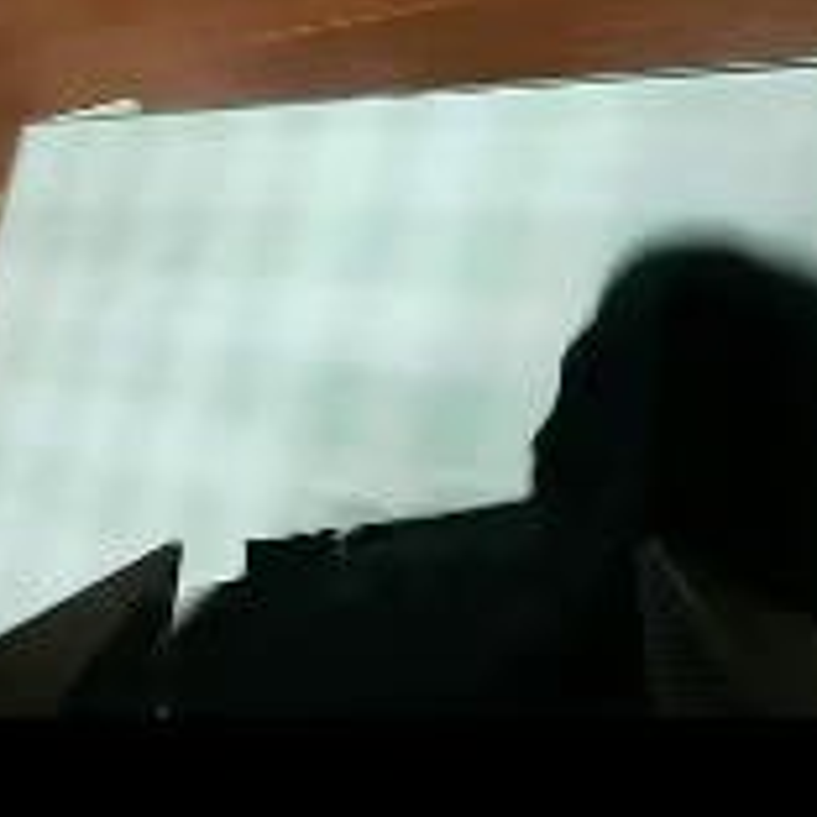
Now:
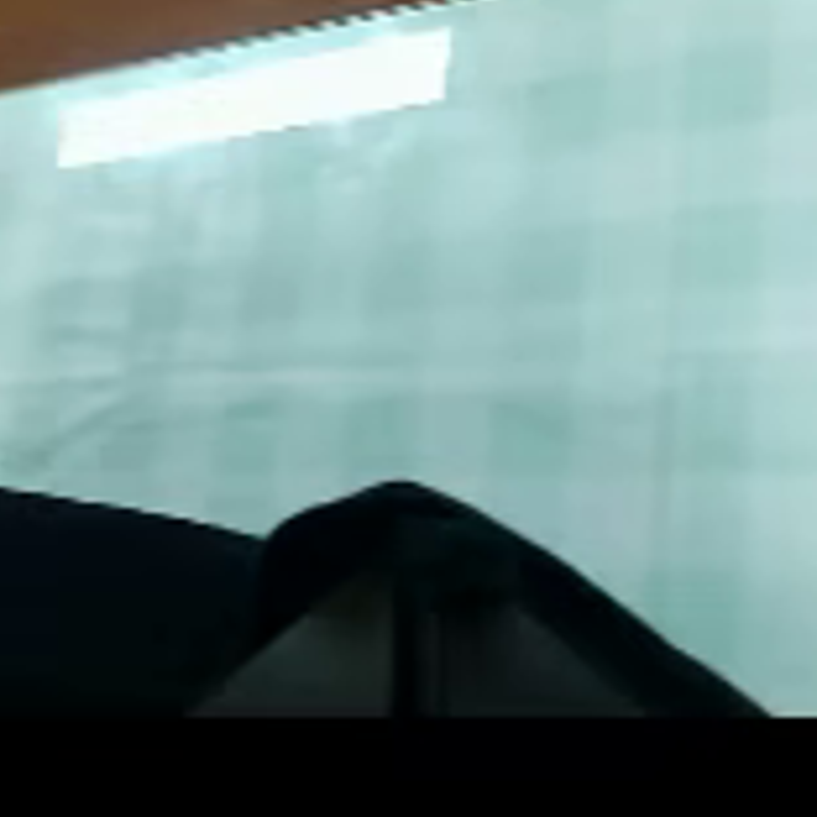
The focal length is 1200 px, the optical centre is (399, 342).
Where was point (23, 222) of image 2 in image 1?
[293, 268]
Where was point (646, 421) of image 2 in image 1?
out of view
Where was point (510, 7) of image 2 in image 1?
out of view
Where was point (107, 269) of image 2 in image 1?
[384, 356]
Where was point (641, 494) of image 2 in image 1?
out of view
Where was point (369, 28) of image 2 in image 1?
[753, 79]
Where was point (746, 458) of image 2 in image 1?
out of view
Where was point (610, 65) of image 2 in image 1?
out of view
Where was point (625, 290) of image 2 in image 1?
out of view
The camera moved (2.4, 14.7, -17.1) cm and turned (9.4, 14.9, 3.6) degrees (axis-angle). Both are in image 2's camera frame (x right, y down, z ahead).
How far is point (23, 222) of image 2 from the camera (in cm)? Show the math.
In image 1: (293, 268)
Lens distortion: small
With the camera's turn undone = (293, 268) rotated by (-9.4, -14.9, -3.6) degrees = (-37, 486)
Shift in y = 486 - 222 = 264 px
Pixels from centre = 486 - 342 = 144 px
Depth = (focal length * move down - pixels from centre * move ahead) / shift = (1200 * 14.7 - 144 * (-17.1)) / 264 = (17640 - (-2462.4)) / 264 = 20102.4 / 264 = 76.1 cm
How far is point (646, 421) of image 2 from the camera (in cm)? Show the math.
In image 1: out of view, so can't triangulate
Estimated depth: about 51.2 cm
